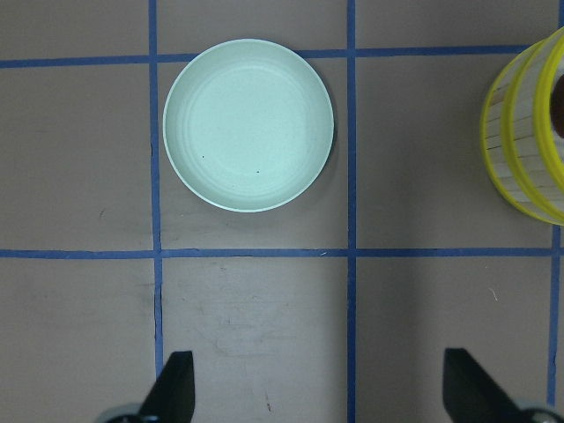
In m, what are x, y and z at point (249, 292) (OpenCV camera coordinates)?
(-0.045, 0.101, 0.507)

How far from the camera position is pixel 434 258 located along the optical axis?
494 mm

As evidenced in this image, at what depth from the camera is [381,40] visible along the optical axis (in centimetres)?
48.6

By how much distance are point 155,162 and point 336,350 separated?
323 millimetres

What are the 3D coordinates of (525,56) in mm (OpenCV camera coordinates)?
(253, -163, 428)

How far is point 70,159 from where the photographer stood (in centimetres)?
51.2

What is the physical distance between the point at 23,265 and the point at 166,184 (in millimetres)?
216

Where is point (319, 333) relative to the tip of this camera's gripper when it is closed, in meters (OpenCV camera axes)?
(0.030, 0.094, 0.344)

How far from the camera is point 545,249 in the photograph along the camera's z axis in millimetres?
486

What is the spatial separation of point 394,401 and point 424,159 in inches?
11.77

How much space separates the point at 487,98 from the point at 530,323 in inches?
10.83

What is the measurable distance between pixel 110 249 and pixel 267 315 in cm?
21.5

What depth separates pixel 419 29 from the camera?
48.3 cm

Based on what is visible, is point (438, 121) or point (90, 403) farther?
point (90, 403)

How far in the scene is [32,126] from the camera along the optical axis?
51.3 cm

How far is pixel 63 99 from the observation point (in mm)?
509

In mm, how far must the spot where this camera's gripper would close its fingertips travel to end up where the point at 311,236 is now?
342

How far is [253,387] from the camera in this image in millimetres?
512

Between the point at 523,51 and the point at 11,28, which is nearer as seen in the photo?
the point at 523,51

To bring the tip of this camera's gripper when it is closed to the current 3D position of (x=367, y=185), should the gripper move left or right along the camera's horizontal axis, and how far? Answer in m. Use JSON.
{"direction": "right", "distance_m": 0.087}

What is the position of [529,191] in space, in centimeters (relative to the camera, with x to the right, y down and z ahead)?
(25.1, -2.0, 42.0)

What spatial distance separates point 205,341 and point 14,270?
0.26 m

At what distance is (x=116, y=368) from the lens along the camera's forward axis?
0.52 meters

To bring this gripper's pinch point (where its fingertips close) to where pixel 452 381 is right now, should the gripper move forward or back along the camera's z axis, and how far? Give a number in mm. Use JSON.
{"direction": "back", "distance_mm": 22}
